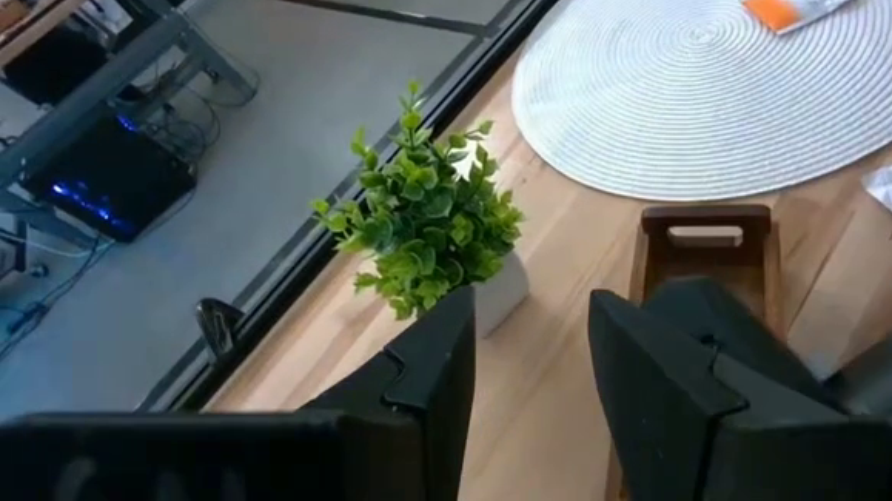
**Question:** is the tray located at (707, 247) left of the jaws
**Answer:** No

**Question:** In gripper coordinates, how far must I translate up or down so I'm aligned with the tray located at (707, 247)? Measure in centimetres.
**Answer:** 6.5 cm down

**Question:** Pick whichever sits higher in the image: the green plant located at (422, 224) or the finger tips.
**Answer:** The green plant located at (422, 224)

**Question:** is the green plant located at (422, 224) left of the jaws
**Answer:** Yes

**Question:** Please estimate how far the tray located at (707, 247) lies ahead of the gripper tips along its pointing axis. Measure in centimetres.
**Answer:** 19.8 cm

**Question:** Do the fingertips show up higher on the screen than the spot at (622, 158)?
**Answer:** No

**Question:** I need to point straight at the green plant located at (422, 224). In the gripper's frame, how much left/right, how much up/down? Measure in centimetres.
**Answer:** 5.3 cm to the left, 4.2 cm down

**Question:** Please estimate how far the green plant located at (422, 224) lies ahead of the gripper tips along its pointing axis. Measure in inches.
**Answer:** 7.0 in

